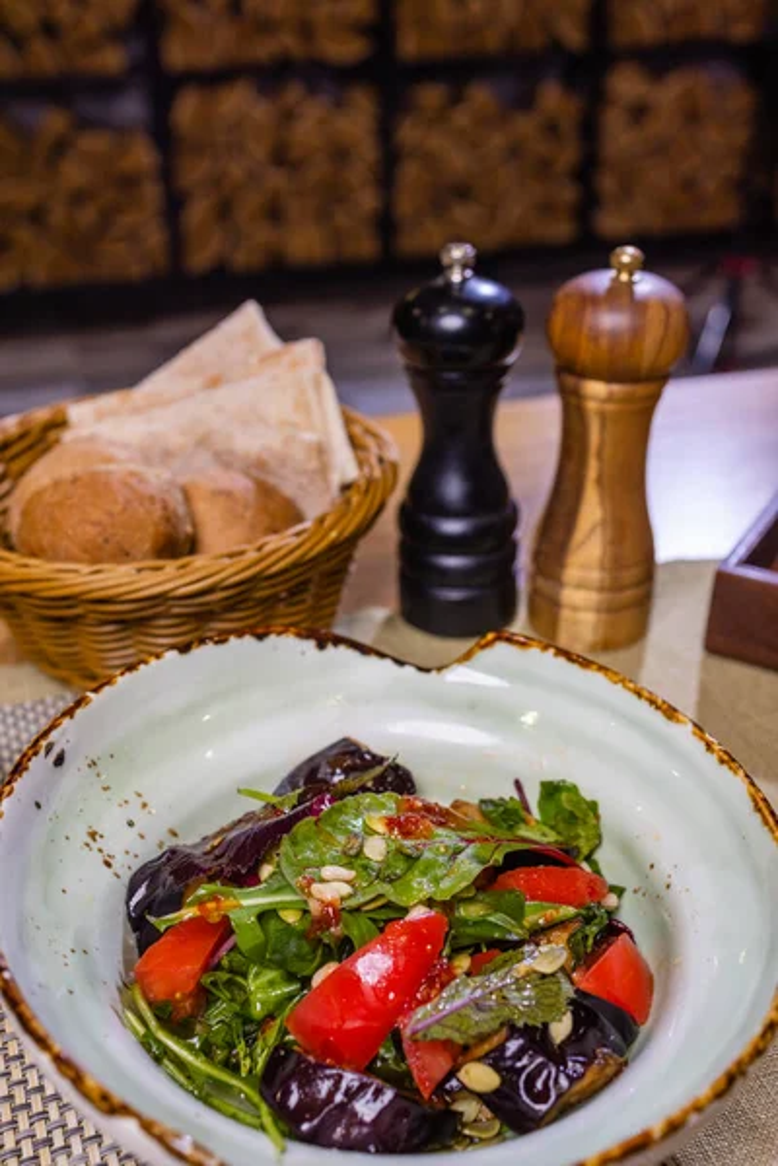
How far off is the flatbread slice @ <191, 368> from whoever took this picture? No need to be exact.
about 84cm
How long is the black pepper grinder? No need to be exact.
about 17cm
Give the true size of the bread roll @ <106, 517> along its longest axis. No need to be exact.
about 7cm
Estimate the physical length of the wooden pepper mill @ <603, 453> from the picture. No need to be exact.
about 17cm
Could you tell me how far apart the black pepper grinder @ <458, 453> and the pita bread @ <244, 430> really are? No need to be exact.
about 11cm
